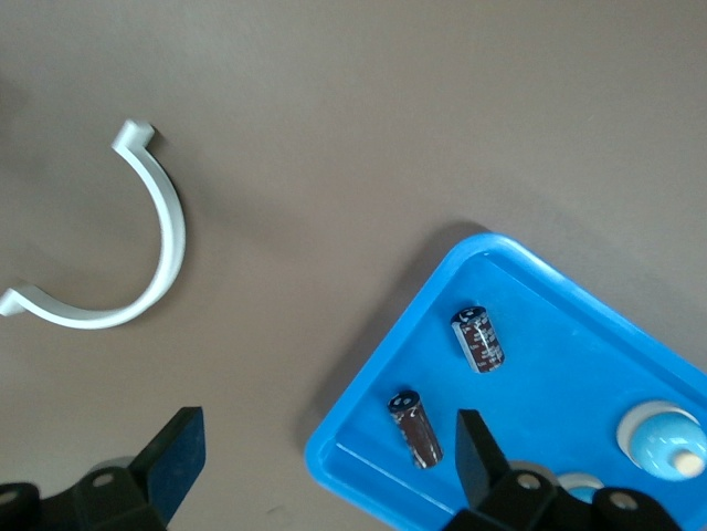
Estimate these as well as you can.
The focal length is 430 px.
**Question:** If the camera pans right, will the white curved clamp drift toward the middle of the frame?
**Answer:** no

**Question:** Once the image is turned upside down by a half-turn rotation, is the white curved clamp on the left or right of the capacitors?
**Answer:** right

